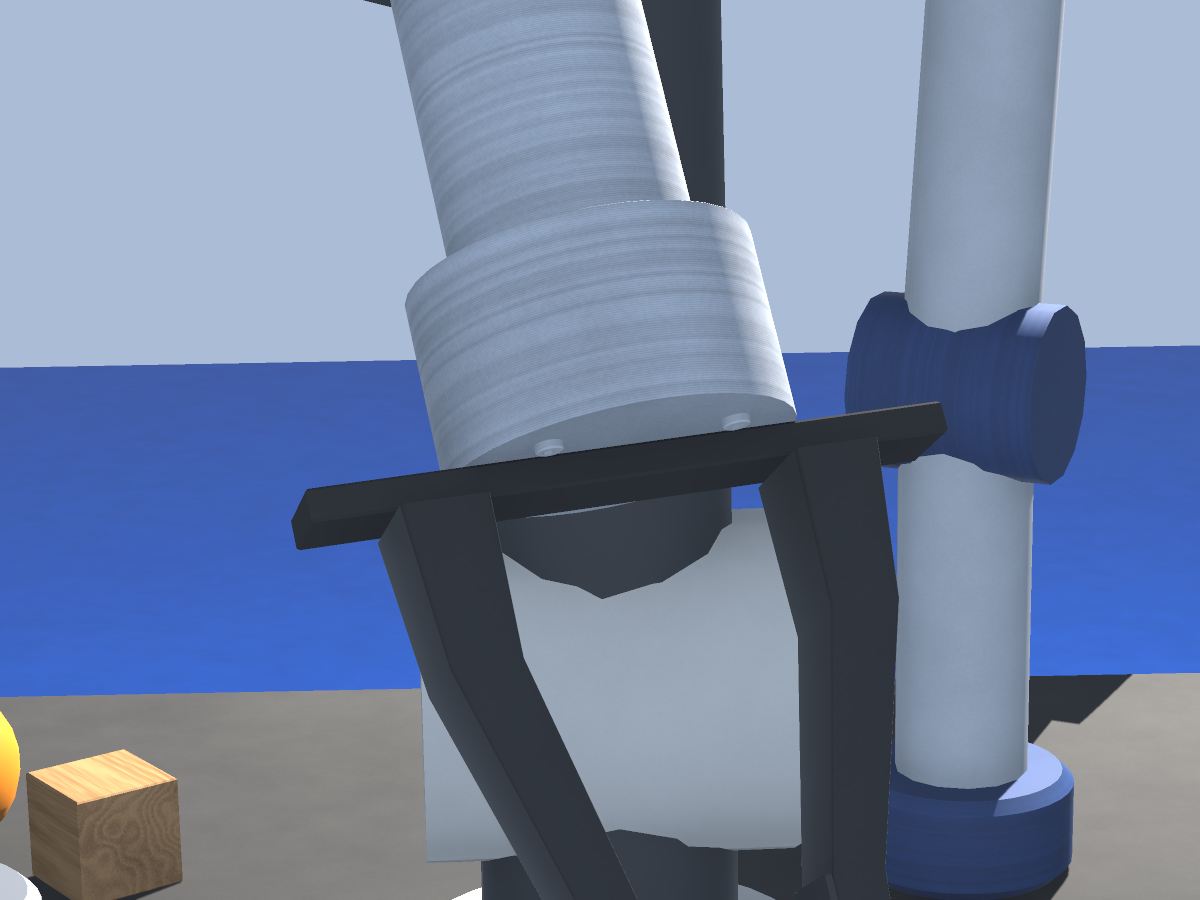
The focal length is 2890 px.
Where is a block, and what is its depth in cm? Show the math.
Location: (104, 827)
Opposite edges: (30, 830), (179, 820)
Apparent span = √((179 − 30)² + (830 − 820)²) = 149 px
Real span ≈ 5.2 cm
Depth = focal length × real span / apparent span = 2890 × 5.2 / 149 = 100.9 cm
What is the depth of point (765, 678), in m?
0.779
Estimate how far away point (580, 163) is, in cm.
50.0
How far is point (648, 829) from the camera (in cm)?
79.6
